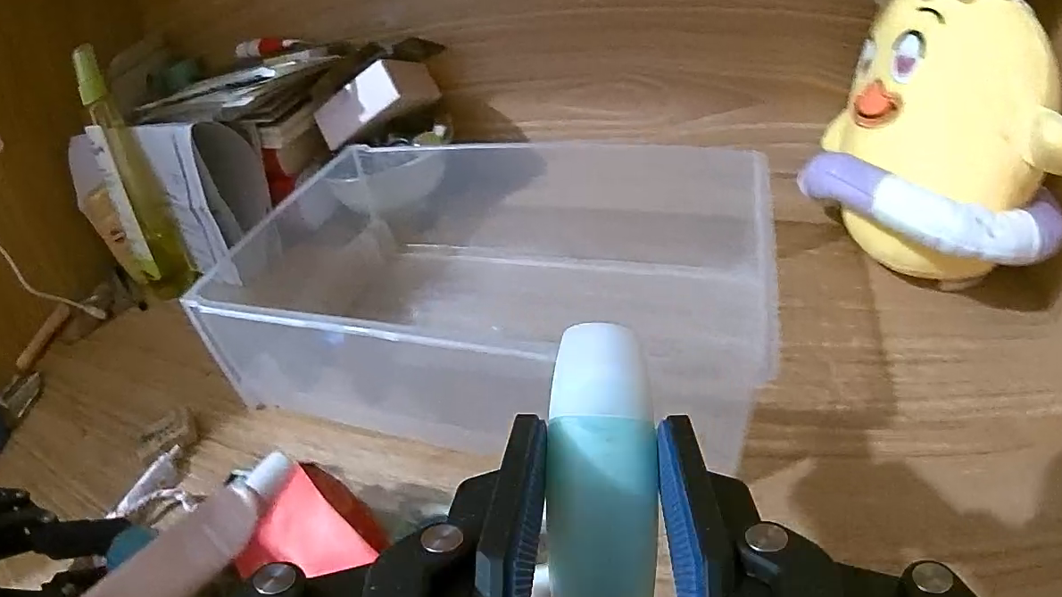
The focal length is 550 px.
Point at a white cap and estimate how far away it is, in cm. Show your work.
Location: (601, 374)
Opposite edges: (554, 370), (646, 373)
Size in the image = √((646 - 554)² + (373 - 370)²) = 92 px
True size ≈ 2.2 cm
Distance = focal length · true size / size in the image = 550 · 2.2 / 92 = 13.2 cm
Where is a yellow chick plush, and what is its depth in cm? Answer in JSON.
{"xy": [953, 134], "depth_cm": 21.7}
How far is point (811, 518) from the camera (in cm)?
19.1
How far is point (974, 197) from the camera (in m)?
0.217
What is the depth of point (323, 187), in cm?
30.0
